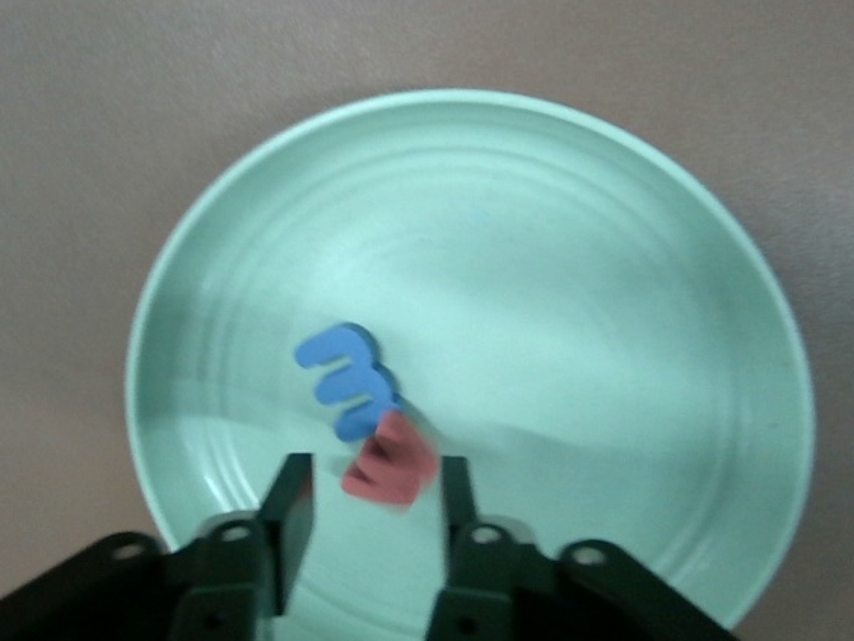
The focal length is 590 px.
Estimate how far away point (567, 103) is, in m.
0.173
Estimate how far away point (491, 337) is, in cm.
18.6
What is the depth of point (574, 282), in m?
0.178
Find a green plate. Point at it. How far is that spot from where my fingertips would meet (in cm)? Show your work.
Where the fingertips would meet: at (375, 505), depth ≈ 16.4 cm
Green plate: at (604, 294), depth ≈ 17.6 cm
Forward = object depth − fingertip depth = 17.6 − 16.4 = 1.2 cm
Right of the fingertips ≈ 6.8 cm
Down from the fingertips ≈ -5.9 cm
Total distance = √(forward² + right² + down²) = √(1.2² + 6.8² + (-5.9)²) = 9.1 cm
